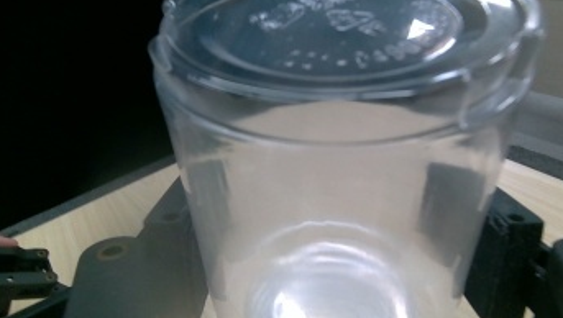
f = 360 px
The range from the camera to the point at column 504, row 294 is 73 millimeters.
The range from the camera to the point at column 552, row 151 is 1622 millimeters.
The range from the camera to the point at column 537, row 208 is 354 millimeters.
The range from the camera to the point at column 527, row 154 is 1709 millimeters.
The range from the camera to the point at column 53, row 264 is 386 millimeters.
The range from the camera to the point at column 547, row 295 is 65 millimeters.
